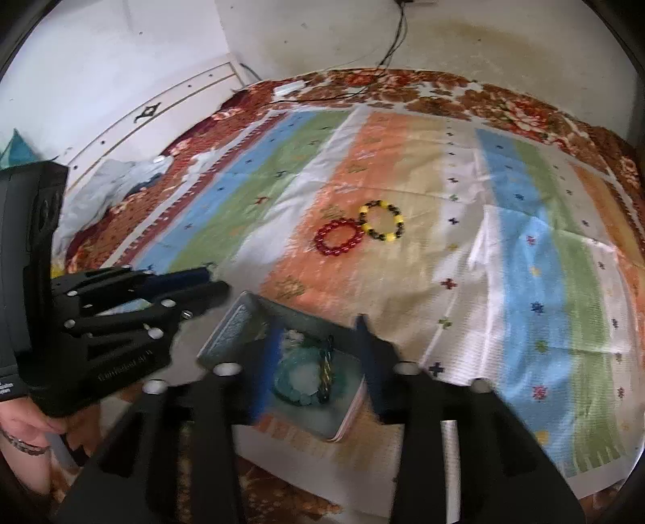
Prompt: is the red floral bedspread at (504, 101) more distant from the lens than the striped cloth at (524, 282)
(yes/no)
Response: Yes

Prompt: How far apart are the spot at (323, 467) and the red floral bedspread at (504, 101) in real space, point to point? A rough figure will do. Reply in plain English.
Response: Roughly 110 cm.

Prompt: I want the one farther from the camera, the spot at (511, 126) or the spot at (304, 310). Reply in plain English.
Response: The spot at (511, 126) is the more distant one.

Prompt: How far off is the spot at (221, 121) from whoever took this picture? A rough figure will do. Reply in plain English.
Response: The depth is 82 cm.

Prompt: Find the distance between the spot at (323, 467) and the camera. A rough figure will do. Reply in plain English.
Response: The camera is 17 cm from the spot at (323, 467).

Prompt: Please compute the straight-line distance between the striped cloth at (524, 282) and the spot at (251, 229). A rough figure will do. Reply in plain English.
Response: Just about 42 cm.

